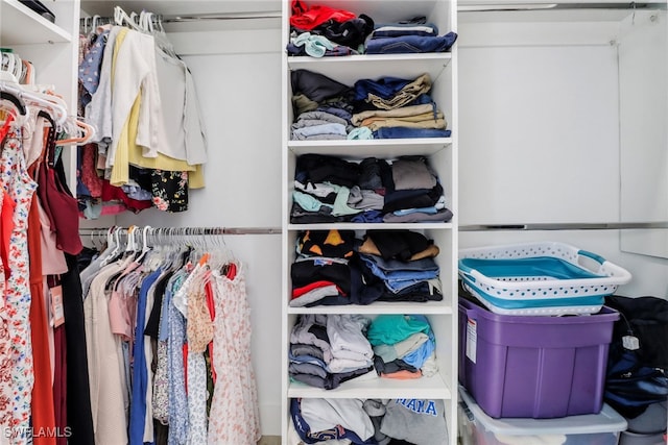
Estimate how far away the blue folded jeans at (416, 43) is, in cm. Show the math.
Opposite edges: (364, 47), (455, 41)
True span: about 33.2 cm
Span in pixels = sqrt((455 - 364)^2 + (47 - 41)^2) = 91 px
Focal length: about 350 px
Depth = focal length * true span / span in pixels = 350 * 33.2 / 91 = 127.7 cm
